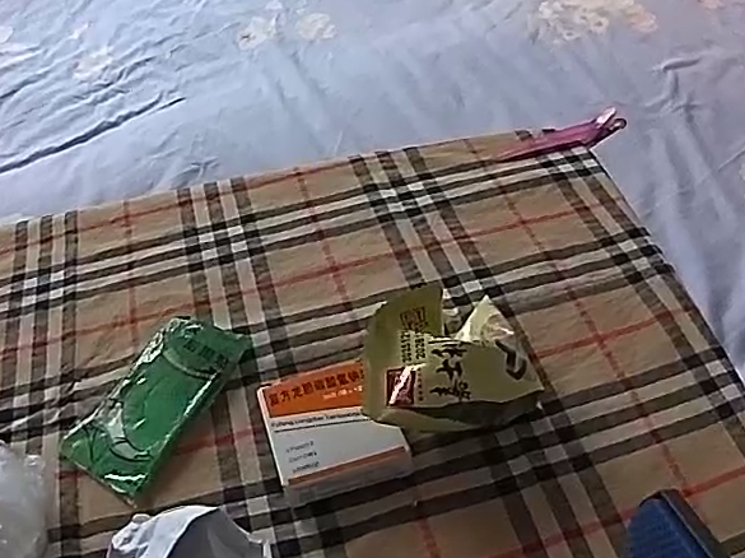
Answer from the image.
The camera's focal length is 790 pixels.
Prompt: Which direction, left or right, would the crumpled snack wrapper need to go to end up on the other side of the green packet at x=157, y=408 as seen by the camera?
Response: left

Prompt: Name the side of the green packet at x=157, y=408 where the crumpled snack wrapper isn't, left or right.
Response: left

